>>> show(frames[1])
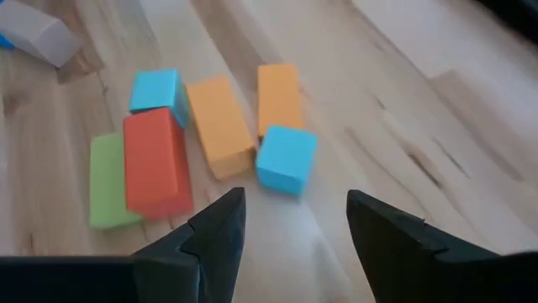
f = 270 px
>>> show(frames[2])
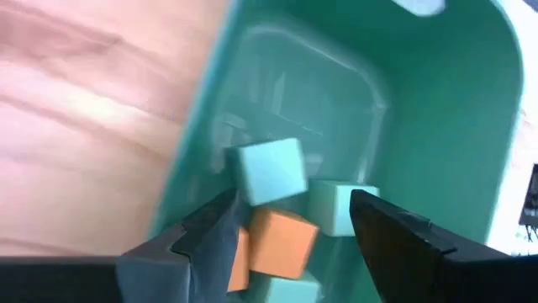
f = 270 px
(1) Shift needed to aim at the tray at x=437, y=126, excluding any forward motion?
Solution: 88mm to the right and 13mm up should do it.
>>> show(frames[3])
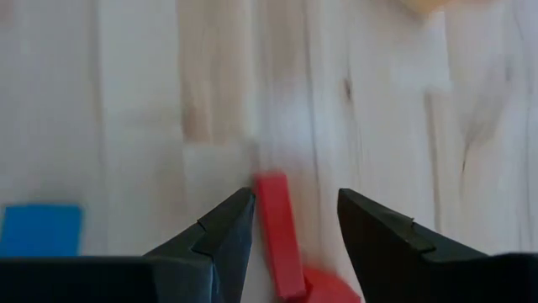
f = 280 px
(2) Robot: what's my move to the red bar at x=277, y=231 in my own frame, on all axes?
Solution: Should be 8mm to the left, 28mm down and 18mm forward.
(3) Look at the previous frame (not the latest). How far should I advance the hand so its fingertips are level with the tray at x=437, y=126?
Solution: Around 63mm forward.
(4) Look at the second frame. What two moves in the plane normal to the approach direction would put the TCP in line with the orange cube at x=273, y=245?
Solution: You'd go 11mm to the left and 40mm down.
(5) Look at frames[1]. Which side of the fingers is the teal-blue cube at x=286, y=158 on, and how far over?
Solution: Estimate: 4mm to the left.
